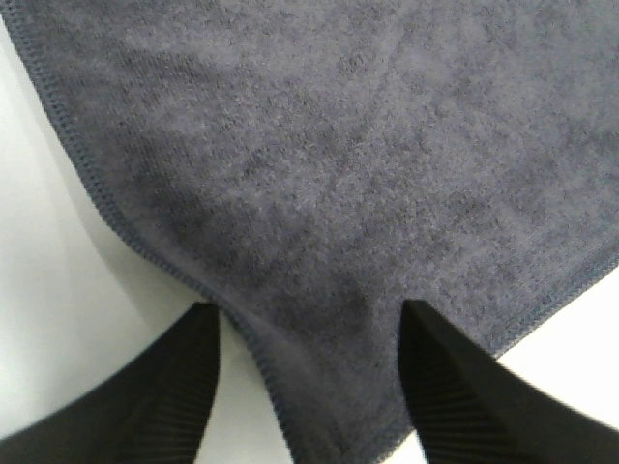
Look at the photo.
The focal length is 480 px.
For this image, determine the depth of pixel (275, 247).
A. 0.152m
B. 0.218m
A

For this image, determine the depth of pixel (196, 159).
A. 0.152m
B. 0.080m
A

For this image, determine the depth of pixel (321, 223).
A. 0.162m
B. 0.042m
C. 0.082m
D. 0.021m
A

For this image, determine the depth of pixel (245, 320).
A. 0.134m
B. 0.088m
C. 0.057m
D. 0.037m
A

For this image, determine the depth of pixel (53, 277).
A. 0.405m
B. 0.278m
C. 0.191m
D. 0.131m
D

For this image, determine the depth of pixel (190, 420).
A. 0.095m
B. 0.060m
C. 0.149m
A

